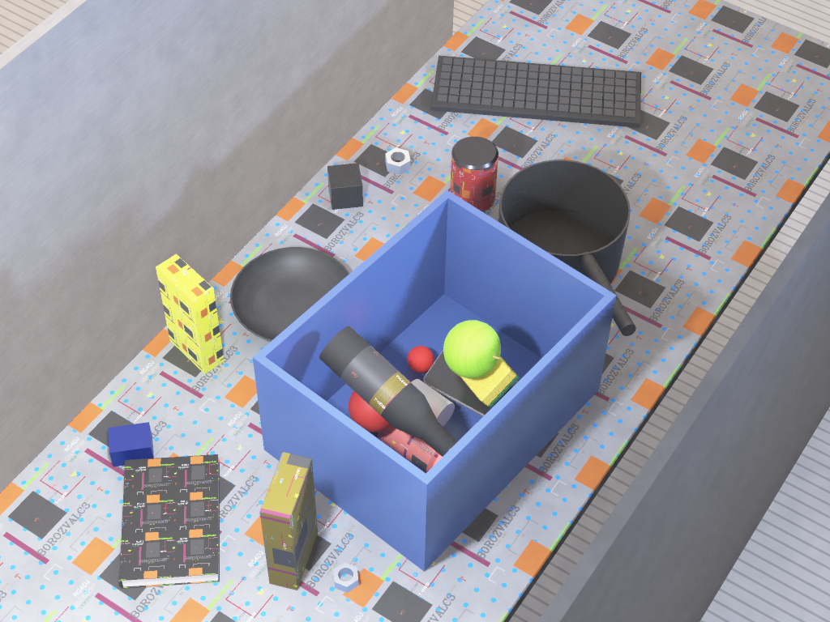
Input: Give me the range from the camera to the bowl at [282, 287]. Answer in m. Reply in plain English.
Output: That's 2.31 meters.
Input: distance from the nut at [345, 570] to the book at [170, 521]? Answer in m. Reply in plain English.
Output: 0.25 meters
Input: Estimate the camera's range to the book at [170, 521]. Answer in m. Reply in plain English.
Output: I'd estimate 2.03 meters.
Input: Say whether the spot at [310, 280] sits closer to the lens than the bottle at [385, 389] does. Yes or no?
Output: No.
Input: how far past the spot at [304, 609] is the spot at [442, 81], depth-wise
Answer in m. Reply in plain English.
Output: Roughly 0.62 meters.
Input: Judging from the image, how far is the bottle at [385, 389] from the bowl at [282, 287]? Answer in m. Reply in plain English.
Output: Roughly 0.41 meters.
